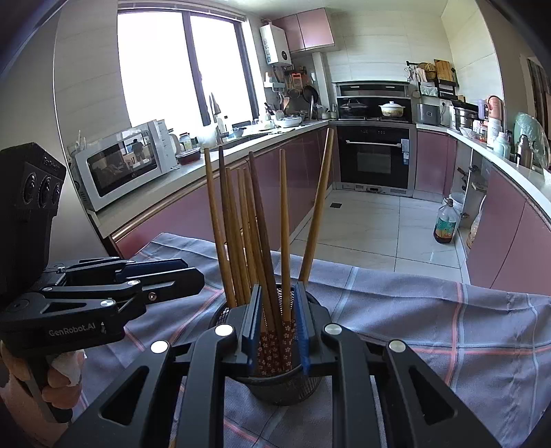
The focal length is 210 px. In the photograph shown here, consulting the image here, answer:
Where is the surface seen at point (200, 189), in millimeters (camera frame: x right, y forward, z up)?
(-303, 788, 196)

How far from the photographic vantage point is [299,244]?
159.9 centimetres

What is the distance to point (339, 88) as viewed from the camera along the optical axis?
2004 mm

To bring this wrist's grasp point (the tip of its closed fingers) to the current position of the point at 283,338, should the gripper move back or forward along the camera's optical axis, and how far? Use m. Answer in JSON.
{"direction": "forward", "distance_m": 0.032}

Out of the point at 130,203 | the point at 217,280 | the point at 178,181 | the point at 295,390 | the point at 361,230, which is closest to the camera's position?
the point at 295,390

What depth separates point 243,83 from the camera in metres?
1.796

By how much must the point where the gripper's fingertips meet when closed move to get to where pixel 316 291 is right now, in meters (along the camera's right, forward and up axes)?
(0.053, 0.149, -0.035)

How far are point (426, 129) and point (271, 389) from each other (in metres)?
2.215

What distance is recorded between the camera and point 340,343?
0.226 feet

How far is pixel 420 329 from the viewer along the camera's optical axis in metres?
0.189

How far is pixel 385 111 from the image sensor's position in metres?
1.686

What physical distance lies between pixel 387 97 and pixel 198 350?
2609 mm

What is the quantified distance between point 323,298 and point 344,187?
7.362 ft

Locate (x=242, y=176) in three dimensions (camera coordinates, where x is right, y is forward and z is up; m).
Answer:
(-0.031, 0.182, 0.055)

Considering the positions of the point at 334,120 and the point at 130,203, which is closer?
the point at 130,203

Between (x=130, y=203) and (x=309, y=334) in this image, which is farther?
(x=130, y=203)

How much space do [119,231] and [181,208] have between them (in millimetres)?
256

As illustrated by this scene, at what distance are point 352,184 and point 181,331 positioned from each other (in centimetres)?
232.1

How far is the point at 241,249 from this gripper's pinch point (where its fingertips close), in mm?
57

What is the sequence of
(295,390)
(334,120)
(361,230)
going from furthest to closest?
(334,120)
(361,230)
(295,390)

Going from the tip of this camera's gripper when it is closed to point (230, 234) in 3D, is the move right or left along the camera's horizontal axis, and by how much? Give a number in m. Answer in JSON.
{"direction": "left", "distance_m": 0.038}

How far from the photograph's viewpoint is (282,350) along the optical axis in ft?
0.526

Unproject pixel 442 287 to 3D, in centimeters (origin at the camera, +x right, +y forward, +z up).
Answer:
(22.3, 21.6, -6.7)

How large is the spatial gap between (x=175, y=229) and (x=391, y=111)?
2193 mm

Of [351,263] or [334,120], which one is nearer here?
[351,263]

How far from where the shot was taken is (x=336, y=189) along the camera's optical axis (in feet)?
7.680

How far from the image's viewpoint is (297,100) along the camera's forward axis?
7.122 ft
